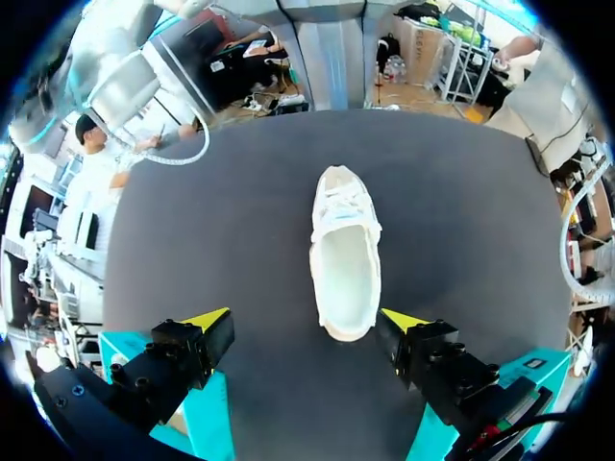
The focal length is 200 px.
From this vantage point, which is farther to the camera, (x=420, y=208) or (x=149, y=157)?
(x=149, y=157)

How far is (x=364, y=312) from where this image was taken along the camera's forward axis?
0.236 meters

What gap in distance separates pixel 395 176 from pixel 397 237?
0.432 feet

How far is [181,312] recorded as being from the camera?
0.386 m

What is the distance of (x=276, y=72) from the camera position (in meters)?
1.430

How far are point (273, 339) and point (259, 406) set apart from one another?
0.542 ft

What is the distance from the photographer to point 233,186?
1.466ft

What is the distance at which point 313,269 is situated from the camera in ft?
0.840

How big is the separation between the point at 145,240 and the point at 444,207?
77.5cm

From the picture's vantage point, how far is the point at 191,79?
3.680 ft

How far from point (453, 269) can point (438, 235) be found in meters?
0.071

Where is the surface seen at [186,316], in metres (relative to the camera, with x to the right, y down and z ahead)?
(-0.271, 0.186, 0.381)

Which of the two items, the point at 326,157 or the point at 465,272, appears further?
the point at 326,157

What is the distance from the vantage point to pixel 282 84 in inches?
63.99

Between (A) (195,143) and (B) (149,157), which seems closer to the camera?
(A) (195,143)

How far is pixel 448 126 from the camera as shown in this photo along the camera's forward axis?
0.388 metres

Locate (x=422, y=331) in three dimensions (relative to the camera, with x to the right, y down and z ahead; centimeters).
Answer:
(4.9, 4.0, 6.8)

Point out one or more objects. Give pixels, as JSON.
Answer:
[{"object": "shoe", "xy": [347, 254]}]
